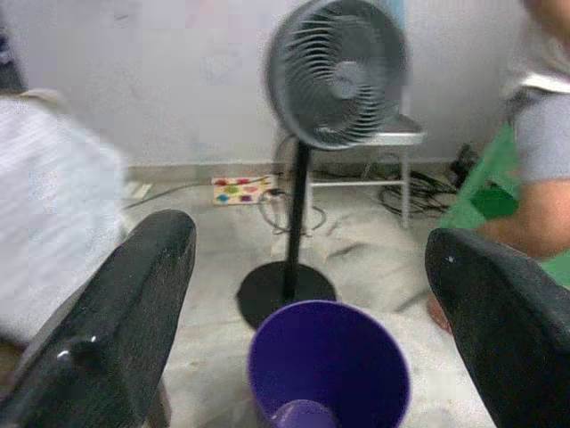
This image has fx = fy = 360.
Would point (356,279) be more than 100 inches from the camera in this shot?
no
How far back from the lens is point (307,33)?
roughly 22.0 inches
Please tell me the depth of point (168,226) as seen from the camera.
roughly 3.4 inches
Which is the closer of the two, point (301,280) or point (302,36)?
point (302,36)
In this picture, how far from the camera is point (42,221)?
roughly 9.2 inches
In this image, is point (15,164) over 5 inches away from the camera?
yes
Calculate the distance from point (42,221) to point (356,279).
roughly 40.0 inches
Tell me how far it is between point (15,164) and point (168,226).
roughly 8.3 inches
